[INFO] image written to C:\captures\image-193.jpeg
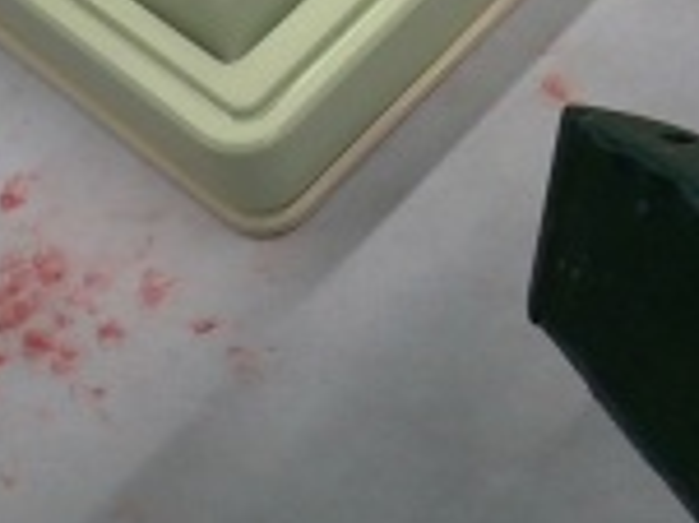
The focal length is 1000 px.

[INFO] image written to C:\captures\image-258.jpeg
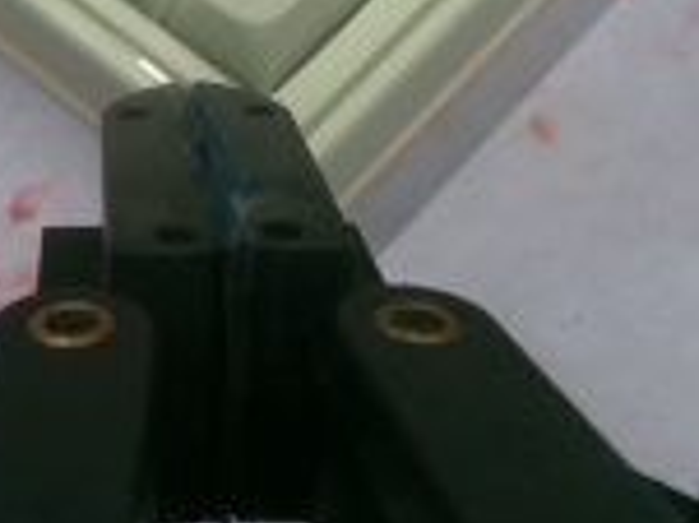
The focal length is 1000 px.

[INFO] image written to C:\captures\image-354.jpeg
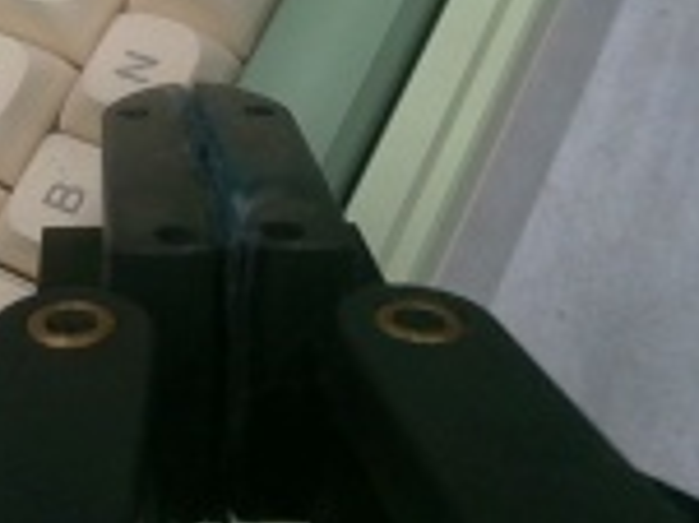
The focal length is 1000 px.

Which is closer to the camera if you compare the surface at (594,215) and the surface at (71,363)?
the surface at (71,363)

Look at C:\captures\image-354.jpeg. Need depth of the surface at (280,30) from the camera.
5.0 inches

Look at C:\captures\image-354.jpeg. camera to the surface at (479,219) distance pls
5.6 inches

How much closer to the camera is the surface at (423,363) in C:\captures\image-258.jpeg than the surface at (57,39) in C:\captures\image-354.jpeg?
1.9 inches

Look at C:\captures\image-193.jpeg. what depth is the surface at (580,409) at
4.8 inches

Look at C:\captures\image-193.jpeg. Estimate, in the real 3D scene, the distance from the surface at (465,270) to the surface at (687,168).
1.6 inches

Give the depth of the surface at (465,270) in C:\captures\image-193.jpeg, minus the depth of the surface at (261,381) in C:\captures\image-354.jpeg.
1.7 inches

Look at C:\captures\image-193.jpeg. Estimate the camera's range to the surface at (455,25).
5.4 inches

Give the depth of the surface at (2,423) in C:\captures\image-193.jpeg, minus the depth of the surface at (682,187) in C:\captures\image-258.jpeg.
-0.9 inches

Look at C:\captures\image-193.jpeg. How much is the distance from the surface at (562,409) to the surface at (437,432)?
0.6 inches

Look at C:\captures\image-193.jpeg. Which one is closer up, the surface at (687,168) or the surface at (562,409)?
the surface at (687,168)

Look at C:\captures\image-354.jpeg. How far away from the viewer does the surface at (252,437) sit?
3.4 inches

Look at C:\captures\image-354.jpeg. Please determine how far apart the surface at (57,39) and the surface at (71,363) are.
2.7 inches

